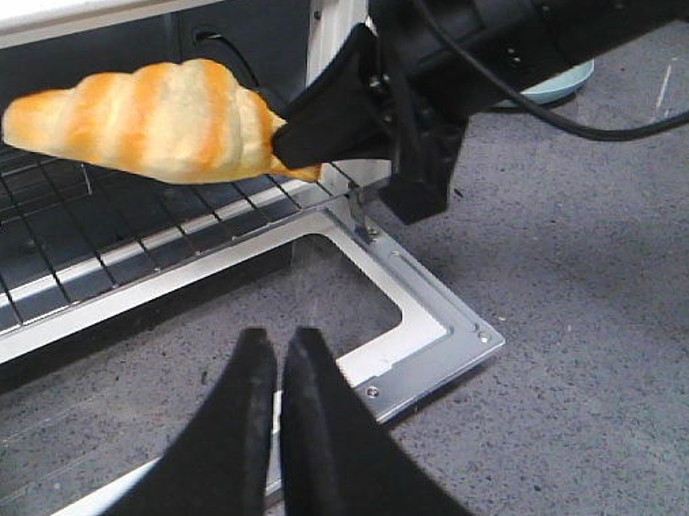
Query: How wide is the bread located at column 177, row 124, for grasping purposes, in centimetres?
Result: Approximately 5.5 centimetres.
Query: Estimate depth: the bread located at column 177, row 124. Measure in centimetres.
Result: Approximately 29.5 centimetres.
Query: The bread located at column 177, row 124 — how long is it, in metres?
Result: Approximately 0.125 metres.
